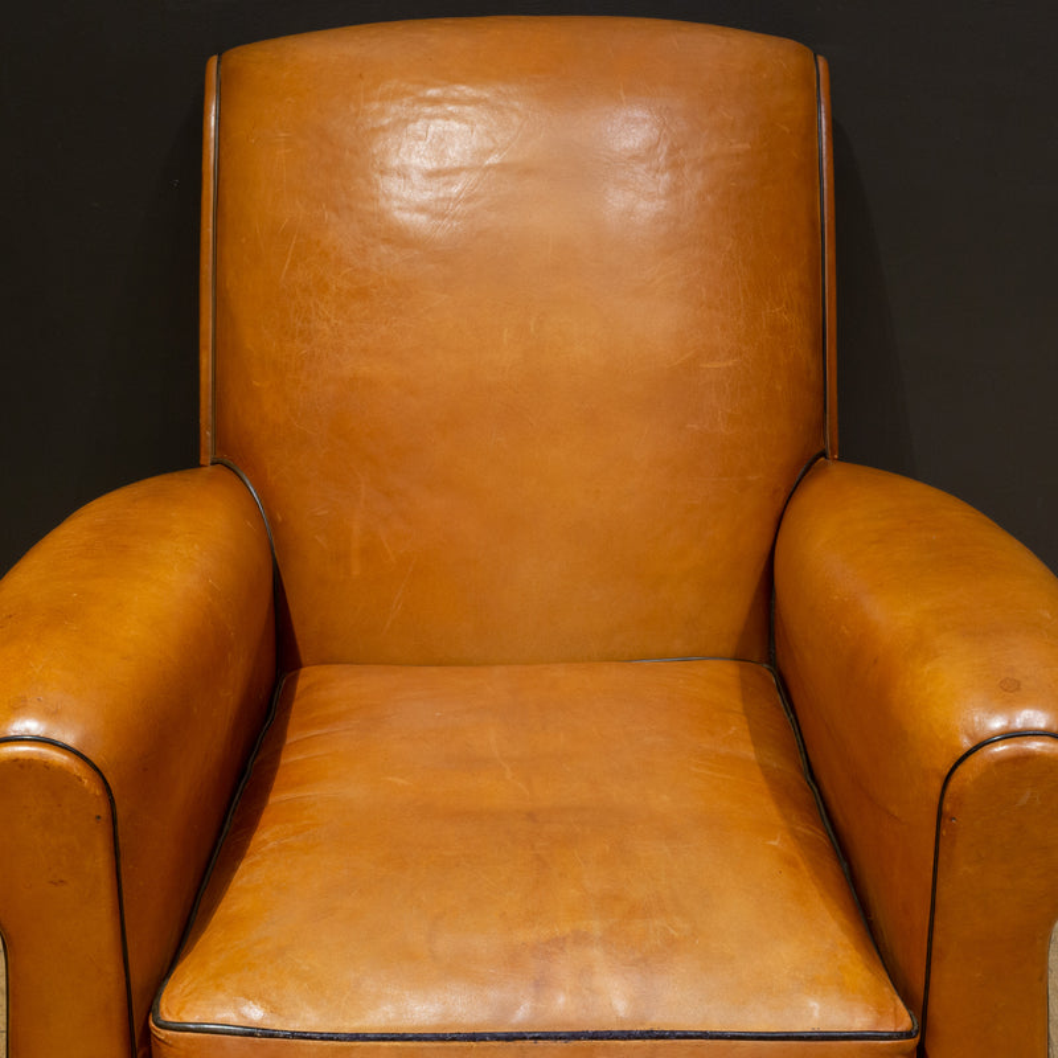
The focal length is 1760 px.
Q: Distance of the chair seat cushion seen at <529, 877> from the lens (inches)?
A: 54.6
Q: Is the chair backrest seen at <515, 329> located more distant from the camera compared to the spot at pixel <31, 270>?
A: No.
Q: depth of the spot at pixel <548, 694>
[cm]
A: 166.5
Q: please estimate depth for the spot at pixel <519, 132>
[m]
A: 1.738
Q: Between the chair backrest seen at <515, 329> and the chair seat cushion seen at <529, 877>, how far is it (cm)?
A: 58.9
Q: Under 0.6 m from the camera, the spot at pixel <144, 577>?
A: No.
